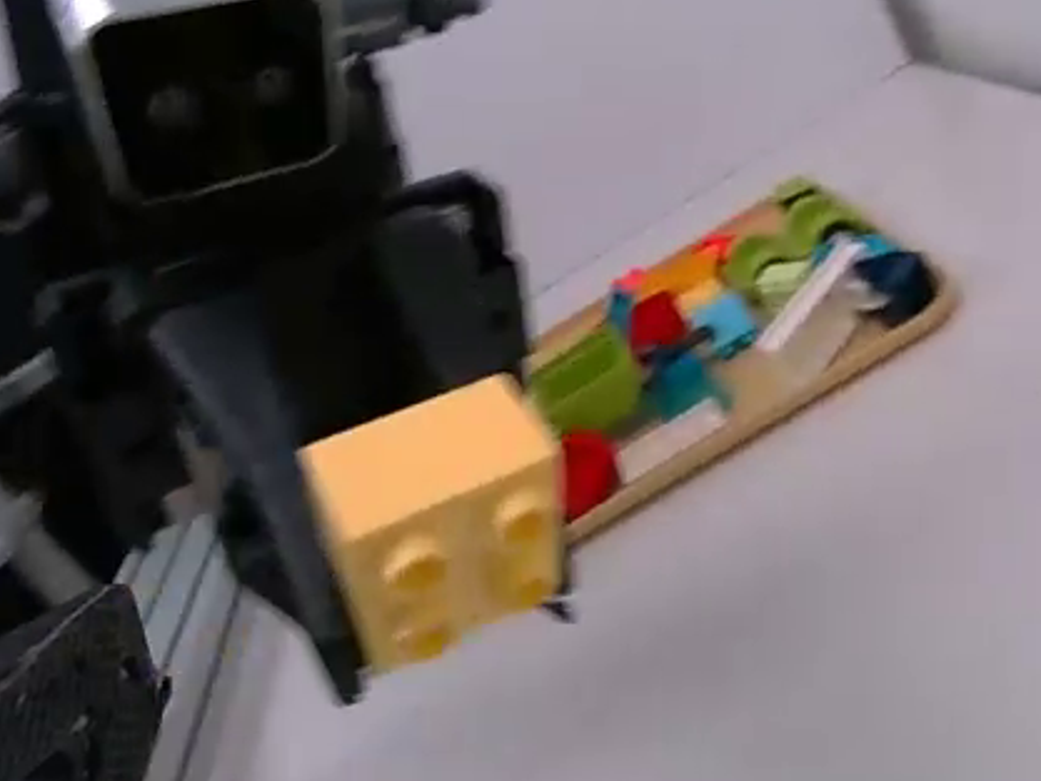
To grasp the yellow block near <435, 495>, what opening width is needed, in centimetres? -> About 3.2 cm.
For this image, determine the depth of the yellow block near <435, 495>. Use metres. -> About 0.133 m.
